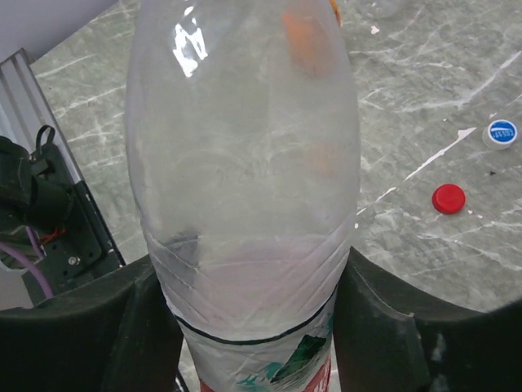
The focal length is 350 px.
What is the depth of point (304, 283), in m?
0.099
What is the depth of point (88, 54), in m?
0.552
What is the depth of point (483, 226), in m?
0.372
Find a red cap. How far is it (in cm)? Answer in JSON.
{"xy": [449, 199], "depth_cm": 37.6}
